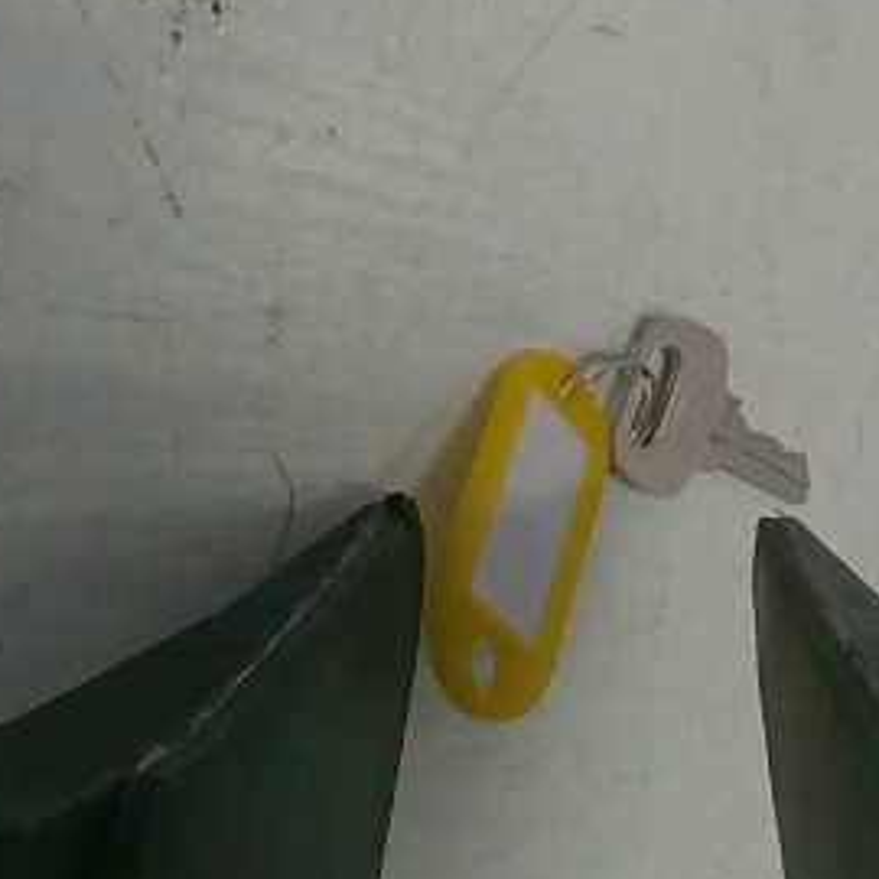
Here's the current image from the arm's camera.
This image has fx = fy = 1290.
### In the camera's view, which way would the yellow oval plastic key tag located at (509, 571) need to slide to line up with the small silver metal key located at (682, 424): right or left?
Right

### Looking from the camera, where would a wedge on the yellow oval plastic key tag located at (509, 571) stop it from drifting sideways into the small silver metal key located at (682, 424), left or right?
Right

